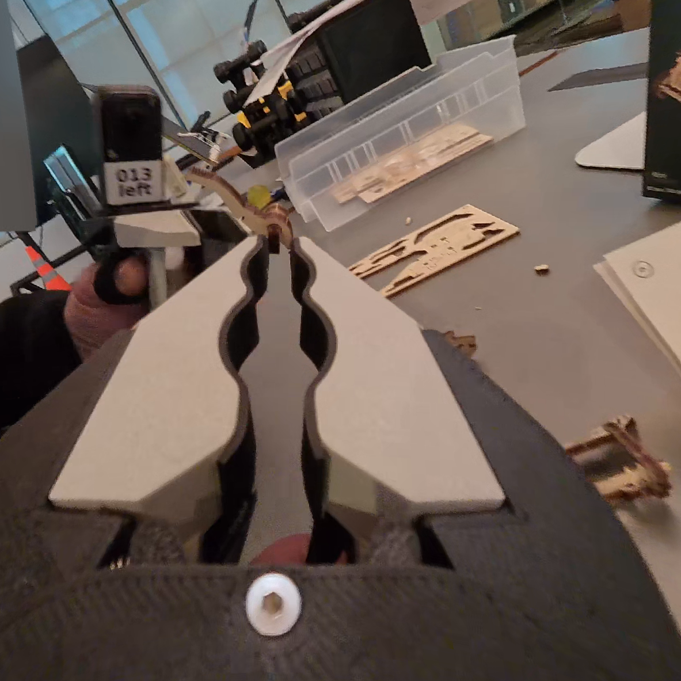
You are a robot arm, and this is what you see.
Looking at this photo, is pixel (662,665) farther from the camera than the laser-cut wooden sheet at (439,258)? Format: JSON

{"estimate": false}

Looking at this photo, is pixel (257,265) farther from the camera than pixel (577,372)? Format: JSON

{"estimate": false}

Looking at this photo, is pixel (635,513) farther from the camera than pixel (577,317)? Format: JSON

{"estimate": false}

